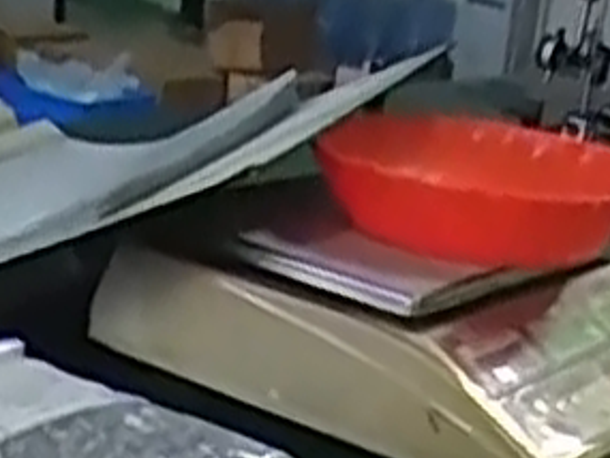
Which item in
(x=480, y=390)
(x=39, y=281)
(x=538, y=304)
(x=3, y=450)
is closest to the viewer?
(x=3, y=450)

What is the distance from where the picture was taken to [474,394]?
2.466 feet

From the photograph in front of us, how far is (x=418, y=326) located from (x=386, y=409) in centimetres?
4.9

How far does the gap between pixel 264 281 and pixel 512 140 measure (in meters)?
0.23

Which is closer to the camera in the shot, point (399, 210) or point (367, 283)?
point (367, 283)

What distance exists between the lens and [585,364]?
80.7 cm

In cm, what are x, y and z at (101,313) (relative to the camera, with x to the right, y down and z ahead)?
(-12.5, 5.2, 89.1)

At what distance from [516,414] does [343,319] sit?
0.11m

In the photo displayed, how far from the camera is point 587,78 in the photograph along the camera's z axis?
1.79 metres

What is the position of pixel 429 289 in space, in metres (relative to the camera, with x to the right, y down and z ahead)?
(0.068, 0.034, 0.786)

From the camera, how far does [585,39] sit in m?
1.86

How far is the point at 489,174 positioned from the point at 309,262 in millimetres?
199

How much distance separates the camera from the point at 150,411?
580 millimetres

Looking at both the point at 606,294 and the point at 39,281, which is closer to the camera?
the point at 606,294

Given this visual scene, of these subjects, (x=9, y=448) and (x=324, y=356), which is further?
(x=324, y=356)

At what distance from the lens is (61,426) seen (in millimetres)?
547

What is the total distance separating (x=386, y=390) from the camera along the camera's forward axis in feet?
2.49

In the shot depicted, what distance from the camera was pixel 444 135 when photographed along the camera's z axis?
991 millimetres

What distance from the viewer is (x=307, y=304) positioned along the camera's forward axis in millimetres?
795

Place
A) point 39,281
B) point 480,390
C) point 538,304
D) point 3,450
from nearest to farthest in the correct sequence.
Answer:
point 3,450 → point 480,390 → point 538,304 → point 39,281

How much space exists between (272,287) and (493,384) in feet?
0.47

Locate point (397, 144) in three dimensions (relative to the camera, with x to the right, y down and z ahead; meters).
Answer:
(0.065, -0.059, 1.007)

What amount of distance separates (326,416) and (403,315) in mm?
83
